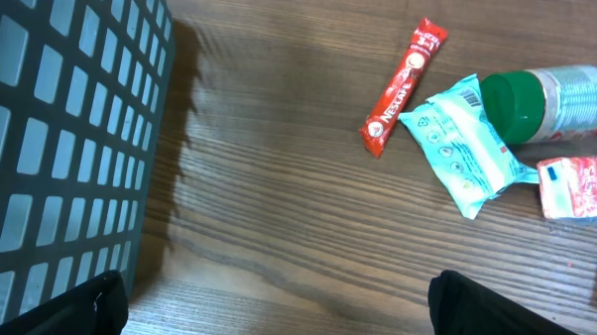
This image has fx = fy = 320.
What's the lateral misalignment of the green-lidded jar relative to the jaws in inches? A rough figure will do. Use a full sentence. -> Relative to the jaws, the side-to-side position of the green-lidded jar is 8 in to the right.
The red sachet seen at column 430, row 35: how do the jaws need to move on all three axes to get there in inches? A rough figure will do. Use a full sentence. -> From the current fingertip position, the red sachet seen at column 430, row 35 is reached by moving 6 in to the right, 2 in up and 12 in forward.
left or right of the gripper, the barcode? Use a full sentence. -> The side of the gripper that the barcode is on is the right.
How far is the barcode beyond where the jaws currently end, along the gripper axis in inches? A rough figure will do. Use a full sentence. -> Depth-wise, along the approach, the barcode lies in front of the fingers by 9 in.
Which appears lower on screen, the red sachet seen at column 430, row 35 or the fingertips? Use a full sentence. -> In the image, the fingertips appear lower than the red sachet seen at column 430, row 35.
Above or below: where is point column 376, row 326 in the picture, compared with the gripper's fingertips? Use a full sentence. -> In the picture, point column 376, row 326 is below the gripper's fingertips.
